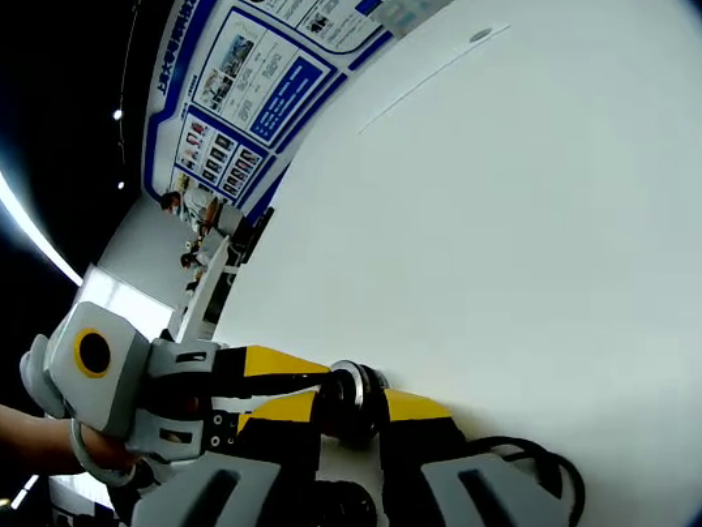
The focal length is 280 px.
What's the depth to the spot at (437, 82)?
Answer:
266 millimetres.
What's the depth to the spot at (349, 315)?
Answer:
187 millimetres.
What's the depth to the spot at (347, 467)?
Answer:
116 millimetres.
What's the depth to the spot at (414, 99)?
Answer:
293 millimetres.
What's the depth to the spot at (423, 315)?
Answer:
135 millimetres.
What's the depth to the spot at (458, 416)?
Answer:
91 millimetres.
